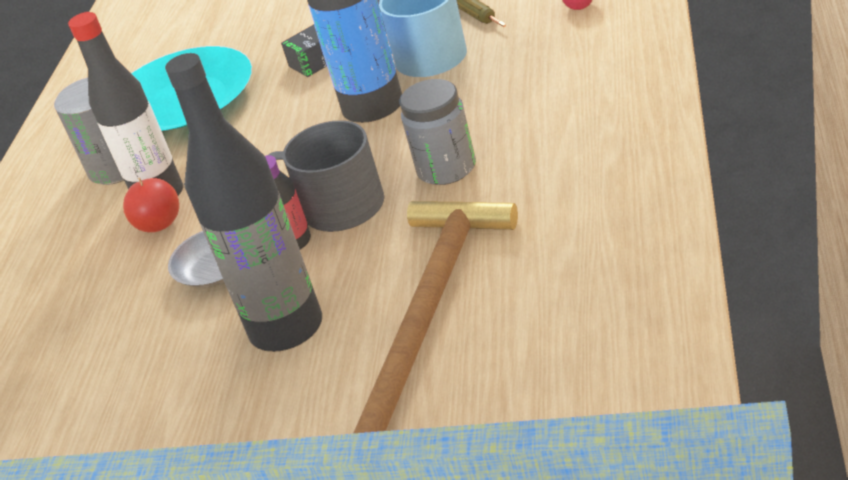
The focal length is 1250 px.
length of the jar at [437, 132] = 0.1 m
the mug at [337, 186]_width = 0.1 m
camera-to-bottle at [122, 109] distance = 1.3 m
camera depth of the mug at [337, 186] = 1.3 m
